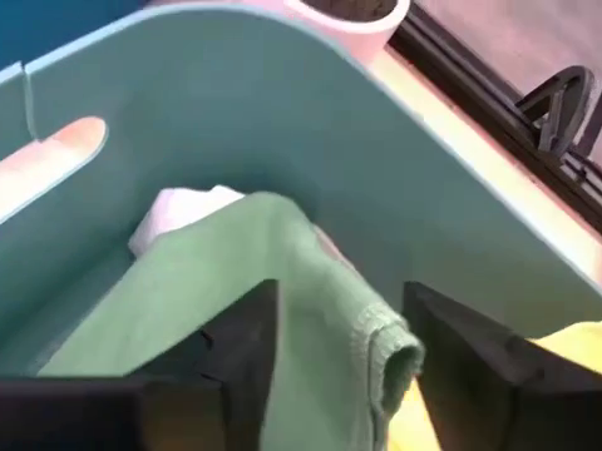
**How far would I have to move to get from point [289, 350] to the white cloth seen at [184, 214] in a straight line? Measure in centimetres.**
6.6cm

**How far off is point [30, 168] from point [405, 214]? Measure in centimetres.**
18.3cm

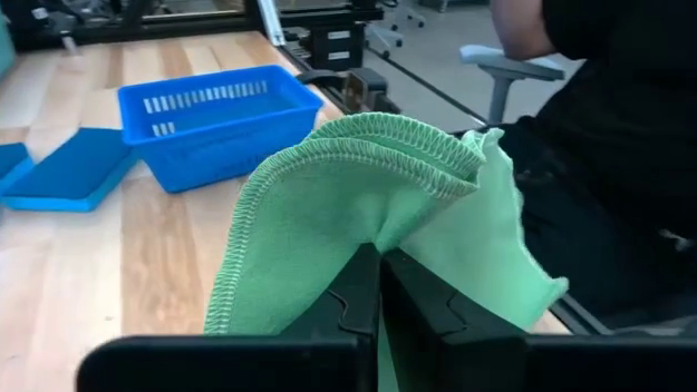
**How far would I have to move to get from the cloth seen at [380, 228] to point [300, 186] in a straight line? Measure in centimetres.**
2.5cm

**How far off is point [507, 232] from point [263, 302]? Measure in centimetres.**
8.4cm

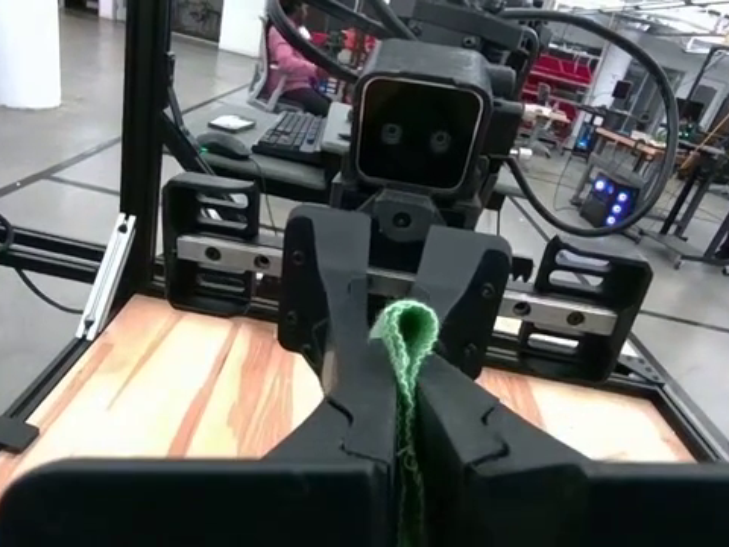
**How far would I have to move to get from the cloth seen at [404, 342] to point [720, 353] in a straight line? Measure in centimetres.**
369.6cm

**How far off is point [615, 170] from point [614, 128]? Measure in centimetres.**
54.6cm

